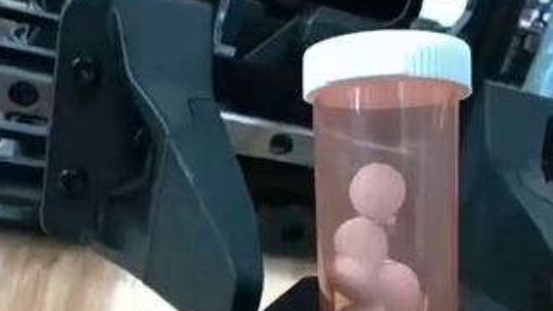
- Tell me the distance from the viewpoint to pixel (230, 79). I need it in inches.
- about 5.8 inches
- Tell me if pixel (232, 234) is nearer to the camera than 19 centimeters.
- yep
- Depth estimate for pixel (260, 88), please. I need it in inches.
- about 5.8 inches
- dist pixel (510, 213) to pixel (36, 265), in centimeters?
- about 43.7 centimeters
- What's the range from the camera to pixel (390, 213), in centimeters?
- about 8.7 centimeters
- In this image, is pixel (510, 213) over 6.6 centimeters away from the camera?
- yep
